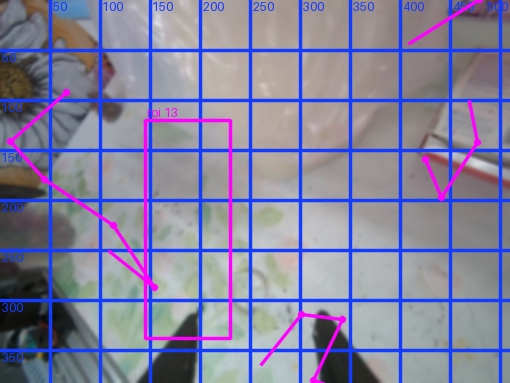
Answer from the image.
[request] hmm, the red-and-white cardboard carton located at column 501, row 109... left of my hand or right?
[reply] right
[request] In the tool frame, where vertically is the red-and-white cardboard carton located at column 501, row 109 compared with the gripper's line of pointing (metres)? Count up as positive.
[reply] 0.066
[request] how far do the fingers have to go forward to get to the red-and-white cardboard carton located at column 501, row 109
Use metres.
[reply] 0.198
